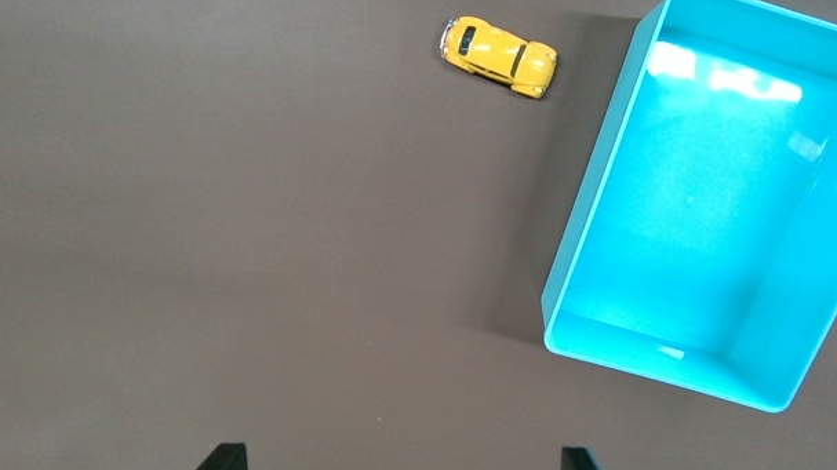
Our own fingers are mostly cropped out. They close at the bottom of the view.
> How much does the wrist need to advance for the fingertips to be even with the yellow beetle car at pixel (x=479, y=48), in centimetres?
approx. 35.9cm
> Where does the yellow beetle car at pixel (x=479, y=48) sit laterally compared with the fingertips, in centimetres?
right 4.6cm
